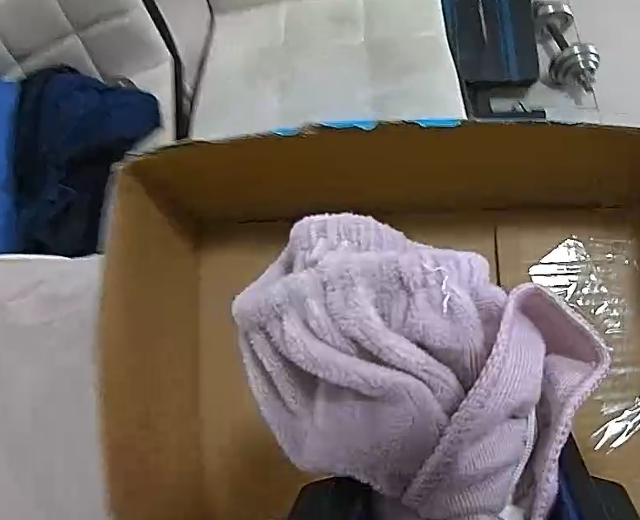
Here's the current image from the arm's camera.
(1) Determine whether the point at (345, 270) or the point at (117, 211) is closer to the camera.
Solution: Closer: the point at (345, 270)
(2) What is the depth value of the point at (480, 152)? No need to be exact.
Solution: I'd estimate 22 centimeters.
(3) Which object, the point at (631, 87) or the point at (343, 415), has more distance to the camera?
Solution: The point at (631, 87), by depth.
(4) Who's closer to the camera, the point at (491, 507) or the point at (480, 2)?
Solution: Pretty sure it's the point at (491, 507).
